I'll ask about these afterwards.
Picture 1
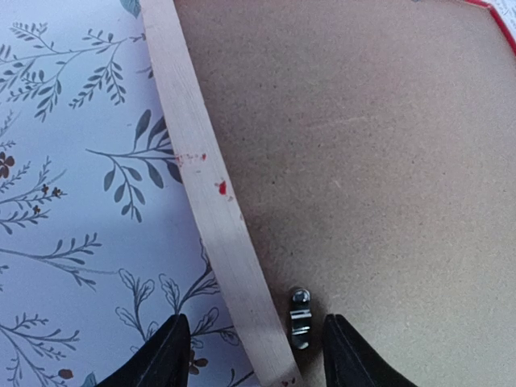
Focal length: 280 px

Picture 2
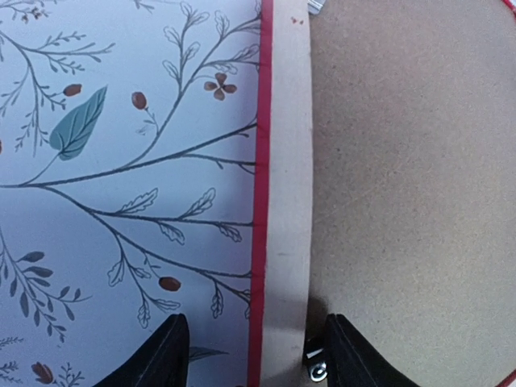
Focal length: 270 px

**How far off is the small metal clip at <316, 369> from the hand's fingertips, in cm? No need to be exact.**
4

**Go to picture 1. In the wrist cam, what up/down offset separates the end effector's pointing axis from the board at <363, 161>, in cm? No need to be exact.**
up 5

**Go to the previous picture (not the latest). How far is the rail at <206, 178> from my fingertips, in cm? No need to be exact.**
6

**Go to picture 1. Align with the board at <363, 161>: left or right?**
right

